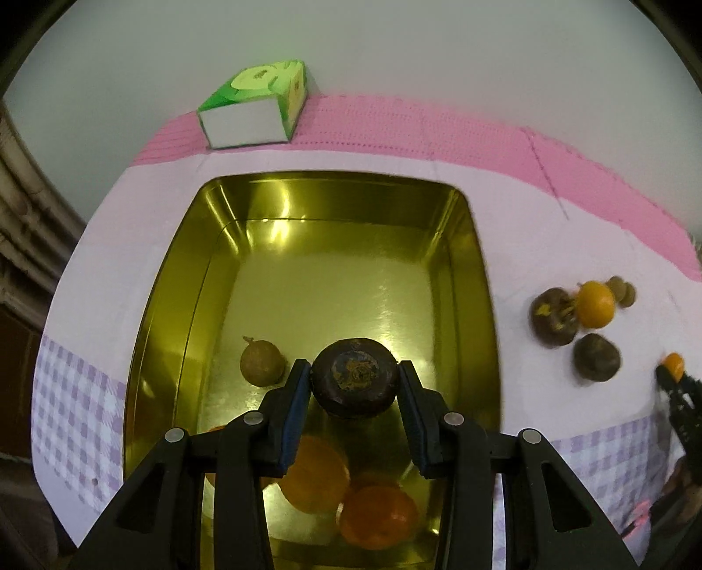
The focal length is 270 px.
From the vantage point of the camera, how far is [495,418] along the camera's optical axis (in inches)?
3.83

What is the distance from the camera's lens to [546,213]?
21.3cm

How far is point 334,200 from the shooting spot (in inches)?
6.87

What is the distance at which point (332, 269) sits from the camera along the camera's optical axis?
17.9cm

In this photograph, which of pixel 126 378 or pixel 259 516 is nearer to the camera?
pixel 259 516

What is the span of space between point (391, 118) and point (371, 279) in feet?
0.740

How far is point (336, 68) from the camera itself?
0.848 feet

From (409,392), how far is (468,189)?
203 millimetres

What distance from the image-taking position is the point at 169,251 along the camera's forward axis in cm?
12.9

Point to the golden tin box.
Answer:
(461, 246)

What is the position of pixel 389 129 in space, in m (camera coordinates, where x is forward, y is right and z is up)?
(0.258, 0.042, 0.188)

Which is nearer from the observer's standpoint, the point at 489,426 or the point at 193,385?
the point at 489,426

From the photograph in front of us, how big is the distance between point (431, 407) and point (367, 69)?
14.76 inches

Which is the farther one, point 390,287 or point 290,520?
point 390,287

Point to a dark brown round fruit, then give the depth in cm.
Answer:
[354, 380], 10.5 cm

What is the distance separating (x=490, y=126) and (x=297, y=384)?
38.1 cm

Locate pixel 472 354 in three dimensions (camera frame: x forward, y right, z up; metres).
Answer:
(0.133, 0.065, -0.031)

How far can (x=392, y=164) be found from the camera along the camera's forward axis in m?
0.230

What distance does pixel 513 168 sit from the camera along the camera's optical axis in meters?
0.240

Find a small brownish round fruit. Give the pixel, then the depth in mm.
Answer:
(262, 363), 133 mm
